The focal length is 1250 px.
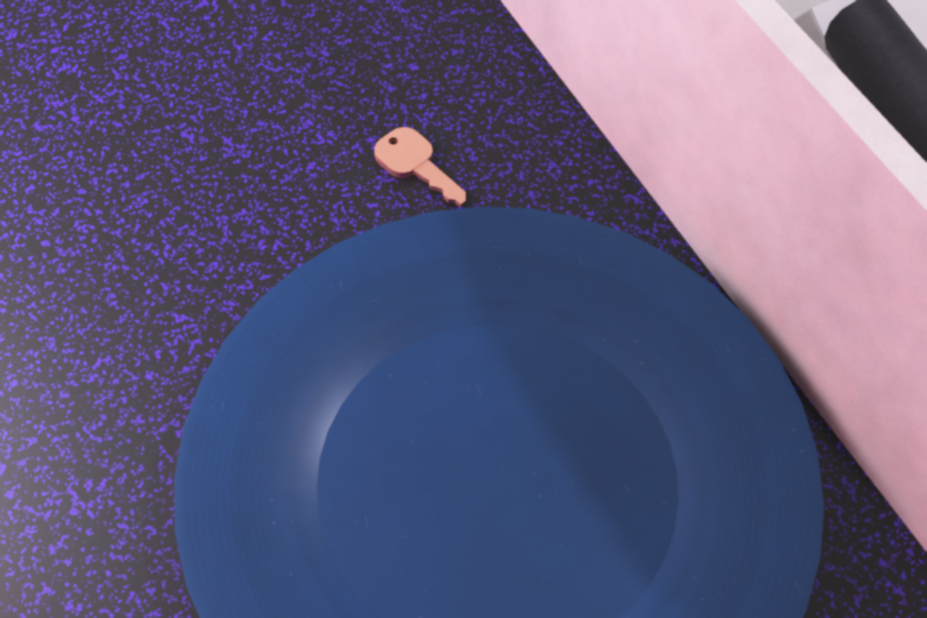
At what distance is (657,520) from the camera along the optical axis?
0.418m

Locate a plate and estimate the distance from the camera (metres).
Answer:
(496, 436), 0.434 metres

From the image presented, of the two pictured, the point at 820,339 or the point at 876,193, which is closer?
the point at 876,193

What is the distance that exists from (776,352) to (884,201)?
107 millimetres

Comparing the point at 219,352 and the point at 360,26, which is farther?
the point at 360,26

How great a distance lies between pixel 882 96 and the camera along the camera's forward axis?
1.373 feet

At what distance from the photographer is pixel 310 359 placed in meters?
0.443

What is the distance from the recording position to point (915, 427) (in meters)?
0.392

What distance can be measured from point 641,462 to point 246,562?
5.40 inches

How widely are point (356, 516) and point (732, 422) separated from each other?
0.133m

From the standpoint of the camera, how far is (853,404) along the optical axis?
0.421m

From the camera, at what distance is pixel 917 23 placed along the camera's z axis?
47.0 centimetres

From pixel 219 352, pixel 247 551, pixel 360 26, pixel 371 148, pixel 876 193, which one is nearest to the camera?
pixel 876 193

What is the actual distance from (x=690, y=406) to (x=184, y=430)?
17.5cm

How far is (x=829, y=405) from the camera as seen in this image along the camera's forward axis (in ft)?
1.429

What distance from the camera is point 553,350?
1.485 ft

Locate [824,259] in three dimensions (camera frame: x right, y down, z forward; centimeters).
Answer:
(11.6, -1.6, 40.0)

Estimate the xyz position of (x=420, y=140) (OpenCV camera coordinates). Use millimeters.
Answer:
(-17, -68, 504)
